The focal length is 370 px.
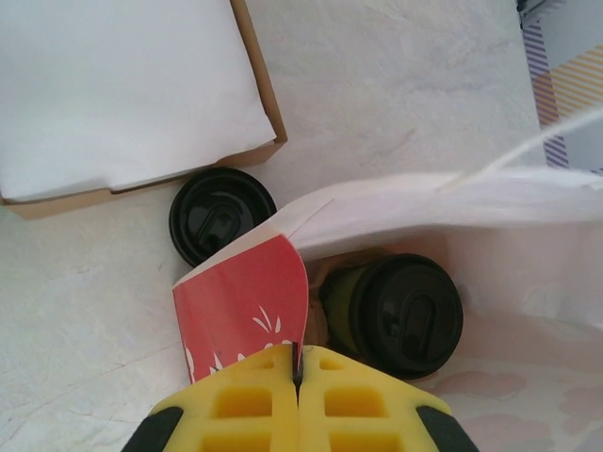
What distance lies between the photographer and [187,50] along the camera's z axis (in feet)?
0.991

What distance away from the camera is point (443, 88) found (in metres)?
0.472

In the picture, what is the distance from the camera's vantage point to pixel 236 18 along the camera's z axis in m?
0.323

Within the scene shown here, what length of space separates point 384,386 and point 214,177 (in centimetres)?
26.1

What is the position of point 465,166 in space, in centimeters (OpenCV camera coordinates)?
(21.6, -7.8, 46.9)

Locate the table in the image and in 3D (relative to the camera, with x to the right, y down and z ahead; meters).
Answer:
[395,94], at (0.118, -0.158, 0.439)

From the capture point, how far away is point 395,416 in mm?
61

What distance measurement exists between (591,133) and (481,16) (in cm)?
24.0

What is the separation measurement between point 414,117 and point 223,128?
0.252m

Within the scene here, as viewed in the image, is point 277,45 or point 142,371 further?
point 277,45

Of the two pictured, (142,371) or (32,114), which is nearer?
(32,114)

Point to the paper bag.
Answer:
[250,300]

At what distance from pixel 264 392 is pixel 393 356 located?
0.611ft

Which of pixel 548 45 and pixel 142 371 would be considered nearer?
pixel 142 371

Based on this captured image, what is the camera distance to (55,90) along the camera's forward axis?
0.262 m

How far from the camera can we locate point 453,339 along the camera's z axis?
25.1 centimetres

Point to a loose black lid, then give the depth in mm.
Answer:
(219, 215), 315 mm

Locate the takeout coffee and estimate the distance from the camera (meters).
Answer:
(410, 315), 0.246 meters

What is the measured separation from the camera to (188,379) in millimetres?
307

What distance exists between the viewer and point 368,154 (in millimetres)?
411

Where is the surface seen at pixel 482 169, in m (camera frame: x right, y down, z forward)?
(0.244, -0.075, 0.481)
